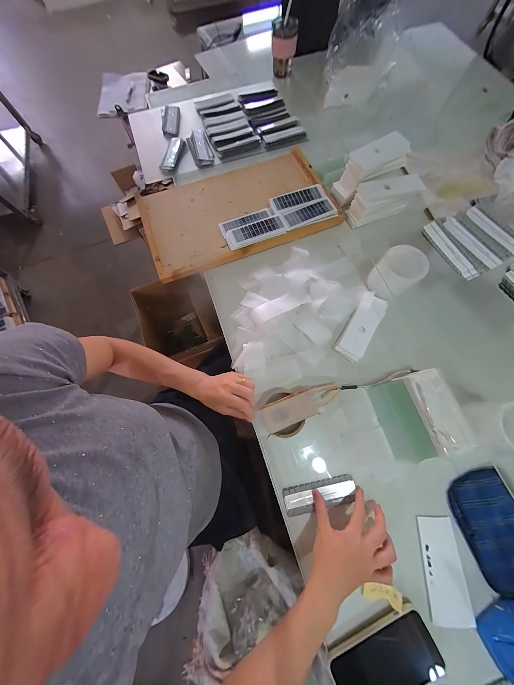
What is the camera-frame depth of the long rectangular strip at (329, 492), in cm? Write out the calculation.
Edge pixels: (284, 503), (355, 487)
Physical span parallel to the image plane ≈ 13.5 cm
Span in pixels = √((355 − 284)² + (503 − 487)²) = 73 px
Focal length ≈ 220 px
Depth = focal length × physical span / span in pixels = 220 × 13.5 / 73 = 40.7 cm
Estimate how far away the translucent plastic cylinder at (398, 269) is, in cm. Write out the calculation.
Edge pixels: (420, 250), (375, 295)
Physical span parallel to the image plane ≈ 14.0 cm
Span in pixels = √((420 − 375)² + (295 − 250)²) = 64 px
Depth = focal length × physical span / span in pixels = 220 × 14.0 / 64 = 48.1 cm
